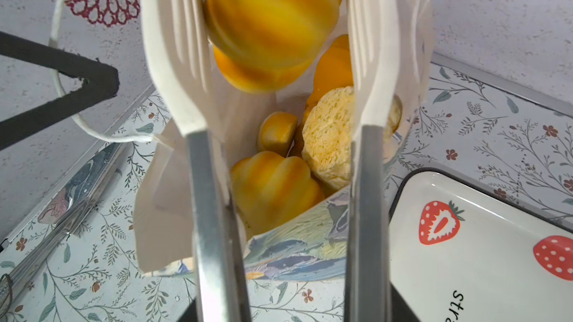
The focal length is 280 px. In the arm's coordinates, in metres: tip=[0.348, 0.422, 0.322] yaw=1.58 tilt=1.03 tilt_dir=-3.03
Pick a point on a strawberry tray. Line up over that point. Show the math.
Strawberry tray: pixel (528, 301)
Spot straight below the gripper: (336, 310)
Error right in the image: about 0.218 m
Error up in the image: about 0.006 m
Image right, in the arm's axes = (cos(yaw), sin(yaw)) = (cos(1.58), sin(1.58)) = (-0.009, 1.000)
Image up, in the arm's axes = (-sin(yaw), cos(yaw)) = (-1.000, -0.009)
Move = error right * image right + error up * image up = 0.218 * (-0.009, 1.000) + 0.006 * (-1.000, -0.009) = (-0.008, 0.218) m
Target = tip + move = (0.348, 0.422) + (-0.008, 0.218) = (0.340, 0.640) m
Length of the move = sqrt((-0.008)^2 + 0.218^2) = 0.218 m
Lined up already (within 0.02 m)? 0.218 >= 0.02, so no
